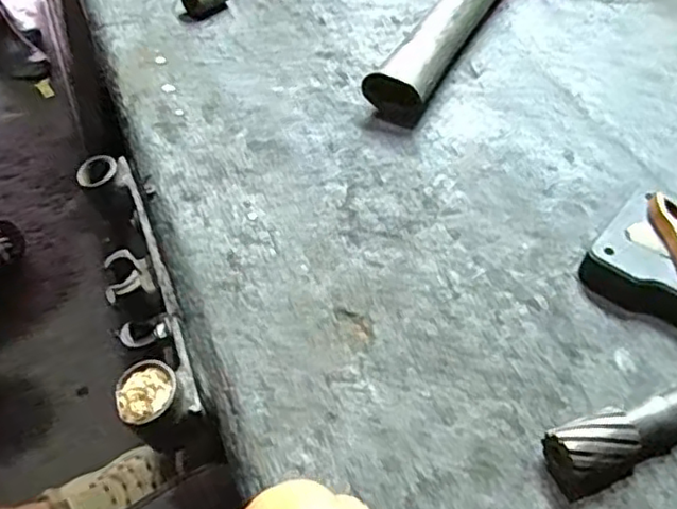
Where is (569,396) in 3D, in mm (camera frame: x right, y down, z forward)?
(105, 65, 325)

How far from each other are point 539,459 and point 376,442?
0.230ft

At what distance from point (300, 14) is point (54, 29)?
5.502ft

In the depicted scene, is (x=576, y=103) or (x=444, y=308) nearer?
(x=444, y=308)

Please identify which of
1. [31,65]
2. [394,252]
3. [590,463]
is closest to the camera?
[590,463]

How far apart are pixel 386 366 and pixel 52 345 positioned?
1141mm

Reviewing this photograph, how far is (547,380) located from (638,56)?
0.30m

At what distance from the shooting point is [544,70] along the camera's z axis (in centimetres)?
49.8

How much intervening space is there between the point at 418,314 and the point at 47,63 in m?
1.79

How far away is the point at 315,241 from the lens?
380 mm

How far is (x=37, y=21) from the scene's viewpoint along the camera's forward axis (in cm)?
202.8

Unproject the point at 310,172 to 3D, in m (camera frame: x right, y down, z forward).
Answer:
(-0.018, -0.050, 0.418)

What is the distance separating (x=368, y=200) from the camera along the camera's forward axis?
405 millimetres

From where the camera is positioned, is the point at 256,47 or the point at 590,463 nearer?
the point at 590,463

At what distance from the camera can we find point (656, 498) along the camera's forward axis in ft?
0.97

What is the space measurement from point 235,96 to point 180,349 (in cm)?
20.1

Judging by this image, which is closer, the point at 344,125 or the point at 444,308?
the point at 444,308

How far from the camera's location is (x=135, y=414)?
306 mm

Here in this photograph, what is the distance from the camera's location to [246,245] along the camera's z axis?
1.212ft

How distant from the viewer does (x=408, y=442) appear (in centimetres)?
30.5

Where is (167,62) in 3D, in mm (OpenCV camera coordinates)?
(-123, -137, 485)

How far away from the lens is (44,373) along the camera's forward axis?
1.27m

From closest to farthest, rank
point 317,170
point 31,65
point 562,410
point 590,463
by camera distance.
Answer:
point 590,463 < point 562,410 < point 317,170 < point 31,65
